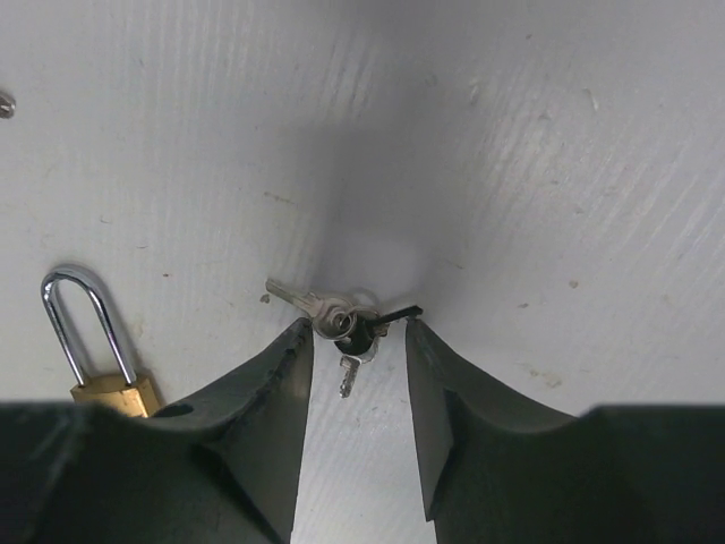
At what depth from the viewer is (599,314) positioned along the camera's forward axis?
14.3 centimetres

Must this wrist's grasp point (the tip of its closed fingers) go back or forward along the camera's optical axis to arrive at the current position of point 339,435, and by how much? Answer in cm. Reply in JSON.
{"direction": "forward", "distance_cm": 2.8}

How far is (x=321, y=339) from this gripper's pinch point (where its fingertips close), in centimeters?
1.7

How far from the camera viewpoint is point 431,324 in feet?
0.494

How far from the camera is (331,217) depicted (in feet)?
0.448

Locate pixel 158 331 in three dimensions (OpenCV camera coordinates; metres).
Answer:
(-0.076, 0.021, 0.162)

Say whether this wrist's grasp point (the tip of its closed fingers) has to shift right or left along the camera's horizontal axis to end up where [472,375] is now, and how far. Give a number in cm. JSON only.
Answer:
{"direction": "right", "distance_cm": 2.5}

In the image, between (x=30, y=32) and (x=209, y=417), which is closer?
(x=209, y=417)

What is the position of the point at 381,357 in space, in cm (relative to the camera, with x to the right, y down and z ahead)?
(0.6, 3.0, 15.8)

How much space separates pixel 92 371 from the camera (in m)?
0.173

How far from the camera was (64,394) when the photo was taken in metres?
0.182

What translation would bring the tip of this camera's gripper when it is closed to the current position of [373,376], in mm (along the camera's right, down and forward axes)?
(5, 20, 13)

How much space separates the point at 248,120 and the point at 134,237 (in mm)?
57

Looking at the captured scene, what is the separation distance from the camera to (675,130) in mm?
117

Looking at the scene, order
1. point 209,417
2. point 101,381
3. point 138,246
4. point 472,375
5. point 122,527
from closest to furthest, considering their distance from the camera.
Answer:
point 122,527 → point 209,417 → point 472,375 → point 138,246 → point 101,381

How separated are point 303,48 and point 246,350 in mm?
103

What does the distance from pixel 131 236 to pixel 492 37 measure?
0.408 ft

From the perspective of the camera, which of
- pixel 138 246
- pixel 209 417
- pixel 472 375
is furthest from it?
pixel 138 246

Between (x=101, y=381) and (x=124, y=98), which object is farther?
(x=101, y=381)

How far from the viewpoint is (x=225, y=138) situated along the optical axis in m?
0.128

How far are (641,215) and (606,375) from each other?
0.059 meters

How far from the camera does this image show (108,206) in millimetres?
142

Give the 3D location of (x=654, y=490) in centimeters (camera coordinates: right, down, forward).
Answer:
(2.0, 1.5, 3.1)

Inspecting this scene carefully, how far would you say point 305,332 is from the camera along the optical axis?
0.422 ft

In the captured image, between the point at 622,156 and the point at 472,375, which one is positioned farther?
the point at 622,156

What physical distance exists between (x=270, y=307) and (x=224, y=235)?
0.096 ft

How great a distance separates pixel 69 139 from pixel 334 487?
0.543 feet
